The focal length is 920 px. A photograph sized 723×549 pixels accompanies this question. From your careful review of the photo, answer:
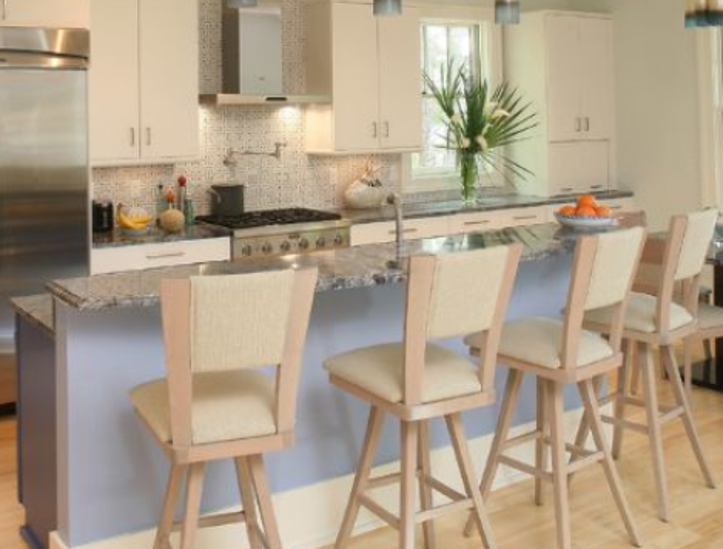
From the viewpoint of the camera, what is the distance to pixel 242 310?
2.17 meters

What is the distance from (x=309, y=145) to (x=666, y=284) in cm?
310

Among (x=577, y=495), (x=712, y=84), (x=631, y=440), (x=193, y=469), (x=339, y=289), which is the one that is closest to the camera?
(x=193, y=469)

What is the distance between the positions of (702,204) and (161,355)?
17.1ft

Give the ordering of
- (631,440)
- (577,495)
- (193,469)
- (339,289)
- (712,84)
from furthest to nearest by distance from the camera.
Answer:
(712,84), (631,440), (577,495), (339,289), (193,469)

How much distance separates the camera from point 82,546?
2.66 meters

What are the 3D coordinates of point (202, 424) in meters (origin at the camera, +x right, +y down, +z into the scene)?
(-0.39, 0.37, 2.26)

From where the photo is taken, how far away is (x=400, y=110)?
6160mm

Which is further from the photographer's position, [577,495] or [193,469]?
[577,495]

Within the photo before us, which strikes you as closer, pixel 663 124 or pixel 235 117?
pixel 235 117

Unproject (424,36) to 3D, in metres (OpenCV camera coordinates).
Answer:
(0.46, -1.75, 6.84)

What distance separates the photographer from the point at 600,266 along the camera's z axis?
300 cm

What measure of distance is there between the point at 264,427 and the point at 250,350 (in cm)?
24

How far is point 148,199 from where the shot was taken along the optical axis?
17.7 feet

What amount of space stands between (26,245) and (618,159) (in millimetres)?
4792

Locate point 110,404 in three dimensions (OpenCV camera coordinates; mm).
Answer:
(-752, 391, 2701)

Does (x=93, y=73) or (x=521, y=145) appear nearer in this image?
(x=93, y=73)

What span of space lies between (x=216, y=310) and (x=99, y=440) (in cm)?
81

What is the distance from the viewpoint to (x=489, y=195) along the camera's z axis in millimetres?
7045

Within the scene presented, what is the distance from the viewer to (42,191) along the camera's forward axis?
176 inches

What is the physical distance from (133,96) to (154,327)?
2.54m

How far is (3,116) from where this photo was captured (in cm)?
434

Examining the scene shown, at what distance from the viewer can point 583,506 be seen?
3.58 meters
